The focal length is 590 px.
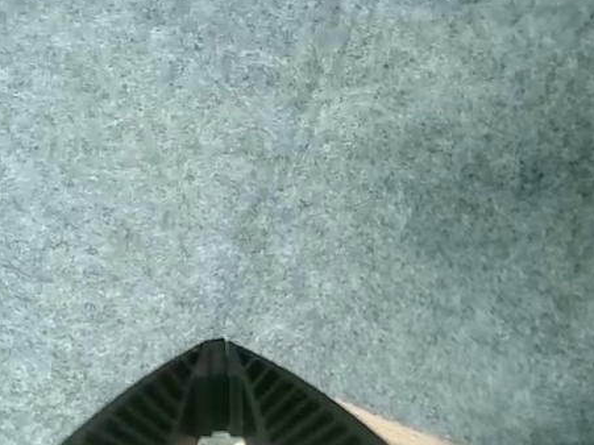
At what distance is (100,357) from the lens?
0.796ft

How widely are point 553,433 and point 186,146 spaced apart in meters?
0.176

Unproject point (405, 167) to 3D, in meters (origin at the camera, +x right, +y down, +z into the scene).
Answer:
(0.040, -0.020, 0.224)

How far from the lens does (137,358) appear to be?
0.791ft

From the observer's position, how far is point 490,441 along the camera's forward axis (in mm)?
227

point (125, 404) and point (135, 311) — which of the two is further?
point (135, 311)

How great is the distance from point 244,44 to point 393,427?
15.7cm

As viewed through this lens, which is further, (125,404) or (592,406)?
(592,406)

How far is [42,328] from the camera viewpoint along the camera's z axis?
0.244 meters

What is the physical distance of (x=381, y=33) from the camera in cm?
22.1

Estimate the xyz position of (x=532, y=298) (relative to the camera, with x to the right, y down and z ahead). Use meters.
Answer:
(0.087, 0.028, 0.224)

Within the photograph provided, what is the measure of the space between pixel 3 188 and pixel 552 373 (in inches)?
8.95

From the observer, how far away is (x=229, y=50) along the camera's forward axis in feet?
0.741

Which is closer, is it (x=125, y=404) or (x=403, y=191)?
(x=125, y=404)

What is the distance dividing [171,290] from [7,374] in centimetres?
8.5

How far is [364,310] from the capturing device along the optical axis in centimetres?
22.9

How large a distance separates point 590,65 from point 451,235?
0.242 ft

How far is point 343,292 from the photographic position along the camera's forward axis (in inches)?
9.02

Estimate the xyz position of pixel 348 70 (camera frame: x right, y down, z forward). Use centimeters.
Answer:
(1.9, -5.5, 22.3)

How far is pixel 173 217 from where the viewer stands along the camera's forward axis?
9.22 inches

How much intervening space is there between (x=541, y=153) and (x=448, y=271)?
2.08 inches
